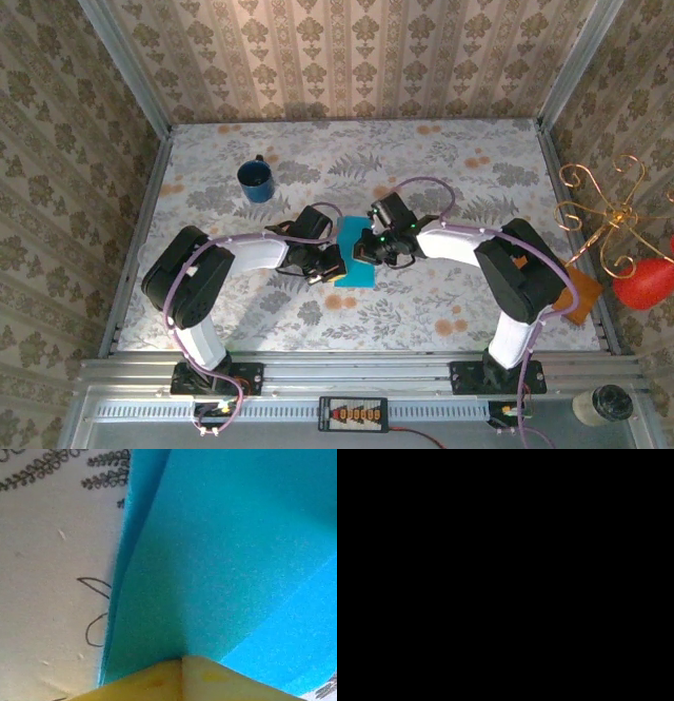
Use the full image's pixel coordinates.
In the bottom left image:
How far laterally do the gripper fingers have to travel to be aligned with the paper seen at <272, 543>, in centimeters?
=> right: 2.1
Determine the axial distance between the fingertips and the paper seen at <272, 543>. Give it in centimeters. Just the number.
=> 1.0
